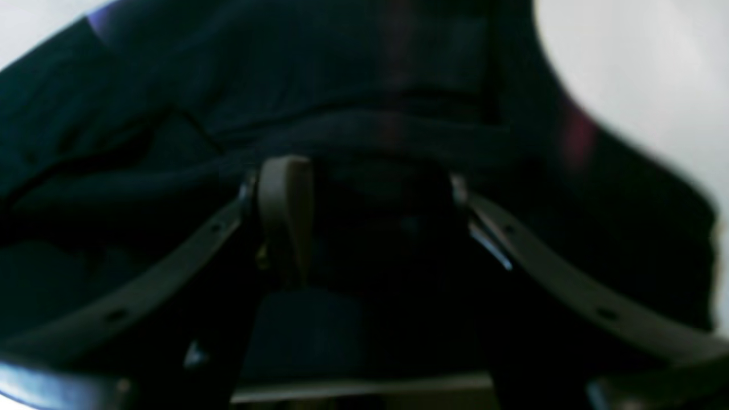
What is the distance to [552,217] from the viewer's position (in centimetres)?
11.1

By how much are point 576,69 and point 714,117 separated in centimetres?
5.6

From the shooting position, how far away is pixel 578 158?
113 millimetres

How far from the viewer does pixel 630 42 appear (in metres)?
0.14

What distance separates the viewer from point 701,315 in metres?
0.10

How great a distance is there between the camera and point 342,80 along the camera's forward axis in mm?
135

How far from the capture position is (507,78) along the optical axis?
0.13 meters

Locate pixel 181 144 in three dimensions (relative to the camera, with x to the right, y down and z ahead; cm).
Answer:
(-8.6, -2.8, 14.5)

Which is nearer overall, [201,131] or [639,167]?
[639,167]

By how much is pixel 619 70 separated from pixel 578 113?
39 mm

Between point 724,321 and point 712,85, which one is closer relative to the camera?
point 724,321

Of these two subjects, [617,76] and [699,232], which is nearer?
[699,232]

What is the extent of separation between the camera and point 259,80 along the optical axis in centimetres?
14.7

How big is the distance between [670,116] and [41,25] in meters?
0.40

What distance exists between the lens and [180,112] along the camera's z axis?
15.0 cm

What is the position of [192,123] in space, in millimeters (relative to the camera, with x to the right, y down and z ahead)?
(-82, -39, 148)

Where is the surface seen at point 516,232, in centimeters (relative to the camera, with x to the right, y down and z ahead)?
(3.7, 0.7, 7.7)

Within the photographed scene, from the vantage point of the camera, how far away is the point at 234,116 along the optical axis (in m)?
0.14

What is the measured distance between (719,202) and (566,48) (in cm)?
8.7

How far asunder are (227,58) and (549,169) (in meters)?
0.15

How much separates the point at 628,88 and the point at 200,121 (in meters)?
0.19
